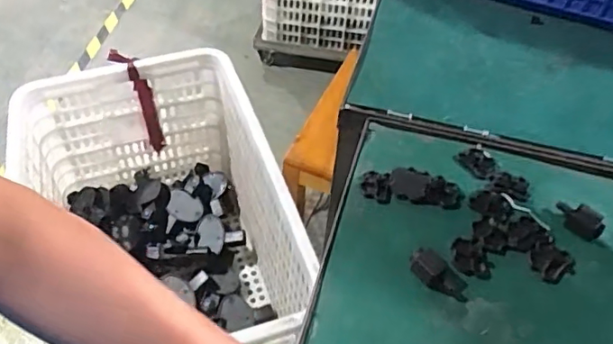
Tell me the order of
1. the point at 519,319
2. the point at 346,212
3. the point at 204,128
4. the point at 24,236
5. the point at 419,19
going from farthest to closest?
the point at 204,128, the point at 419,19, the point at 346,212, the point at 519,319, the point at 24,236

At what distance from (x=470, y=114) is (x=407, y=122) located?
0.071m

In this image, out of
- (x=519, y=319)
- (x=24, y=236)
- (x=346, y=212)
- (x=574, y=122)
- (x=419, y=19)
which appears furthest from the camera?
(x=419, y=19)

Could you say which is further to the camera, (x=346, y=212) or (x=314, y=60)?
(x=314, y=60)

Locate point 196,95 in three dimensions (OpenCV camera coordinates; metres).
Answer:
(-0.241, -0.168, 1.154)

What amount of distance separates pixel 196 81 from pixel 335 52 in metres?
0.643

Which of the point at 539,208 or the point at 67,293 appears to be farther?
the point at 539,208

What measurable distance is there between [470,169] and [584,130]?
0.438ft

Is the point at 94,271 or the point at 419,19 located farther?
the point at 419,19

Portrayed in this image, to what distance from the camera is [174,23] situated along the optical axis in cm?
196.6

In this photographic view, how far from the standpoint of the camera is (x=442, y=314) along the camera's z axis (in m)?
0.429

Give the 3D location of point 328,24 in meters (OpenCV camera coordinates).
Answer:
(0.060, -0.433, 1.597)

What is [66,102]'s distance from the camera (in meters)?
1.035

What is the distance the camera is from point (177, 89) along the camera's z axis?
3.674 feet

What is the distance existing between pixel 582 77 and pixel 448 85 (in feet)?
0.455

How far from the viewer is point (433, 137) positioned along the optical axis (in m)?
0.545

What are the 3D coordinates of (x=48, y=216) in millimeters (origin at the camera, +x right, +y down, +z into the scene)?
(-160, 28, 322)

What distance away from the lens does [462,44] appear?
0.655m

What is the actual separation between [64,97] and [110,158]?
8.01 inches

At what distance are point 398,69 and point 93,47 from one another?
1.447 m

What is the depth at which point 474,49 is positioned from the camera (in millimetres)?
648

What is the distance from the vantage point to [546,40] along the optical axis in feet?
2.248

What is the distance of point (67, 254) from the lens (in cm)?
31.4
